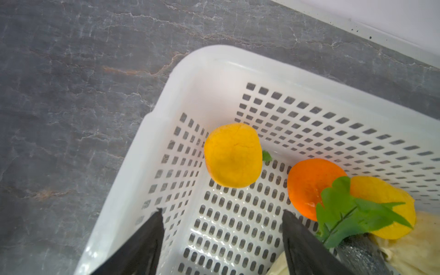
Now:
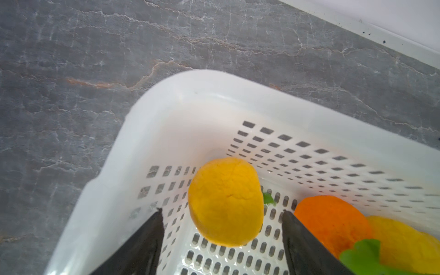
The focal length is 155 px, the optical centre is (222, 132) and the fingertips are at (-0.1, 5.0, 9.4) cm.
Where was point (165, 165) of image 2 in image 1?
[190, 117]
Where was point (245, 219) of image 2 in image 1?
[247, 161]
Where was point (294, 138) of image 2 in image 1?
[283, 95]
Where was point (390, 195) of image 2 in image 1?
[369, 150]
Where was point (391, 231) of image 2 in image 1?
[366, 183]
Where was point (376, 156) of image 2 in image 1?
[352, 108]
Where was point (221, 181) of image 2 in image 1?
[229, 135]
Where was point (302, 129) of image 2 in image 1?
[288, 83]
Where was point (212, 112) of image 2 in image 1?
[225, 77]
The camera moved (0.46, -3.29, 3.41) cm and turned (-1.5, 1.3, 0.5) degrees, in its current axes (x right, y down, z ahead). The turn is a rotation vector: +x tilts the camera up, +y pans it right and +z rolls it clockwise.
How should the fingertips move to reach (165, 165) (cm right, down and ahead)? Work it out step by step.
In image 1: (190, 117)
Lens distortion: small
Corrected for the turn = (190, 117) rotated by (1.5, -1.3, -0.5) degrees = (186, 113)
Parallax in y = 113 - 165 = -52 px
Pixels from centre = 113 - 132 = -19 px
Depth = (focal length · move down - pixels from centre · move ahead) / parallax = (155 · (-3.29) - (-19) · 3.41) / (-52) = (-509.95 - (-64.79)) / (-52) = -445.16 / (-52) = 8.6 cm
Right of the camera = (x - centre x) · depth / focal length = (165 - 222) · 8.6 / 155 = -3.2 cm
Down from the camera = (y - centre y) · depth / focal length = (165 - 132) · 8.6 / 155 = 1.8 cm
From the fingertips = (right, down, depth) - fingertips = (-3.2, 1.8, 8.6) - (-0.1, 5.0, 9.4) = (-3.1, -3.2, -0.8) cm
Would closing now pinch that exact spot? no
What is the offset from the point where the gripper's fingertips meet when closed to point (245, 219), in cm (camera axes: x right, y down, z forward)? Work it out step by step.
In image 1: (247, 161)
Lens distortion: small
Corrected for the turn = (247, 161) rotated by (1.5, -1.3, -0.5) degrees = (244, 157)
Parallax in y = 157 - 219 = -62 px
Pixels from centre = 157 - 132 = 25 px
Depth = (focal length · move down - pixels from centre · move ahead) / parallax = (155 · (-3.29) - 25 · 3.41) / (-62) = (-509.95 - 85.25) / (-62) = -595.2 / (-62) = 9.6 cm
Right of the camera ≈ 1.4 cm
Down from the camera ≈ 5.1 cm
From the fingertips = (right, down, depth) - fingertips = (1.4, 5.1, 9.6) - (-0.1, 5.0, 9.4) = (1.5, 0.1, 0.2) cm
Would closing now pinch that exact spot? yes
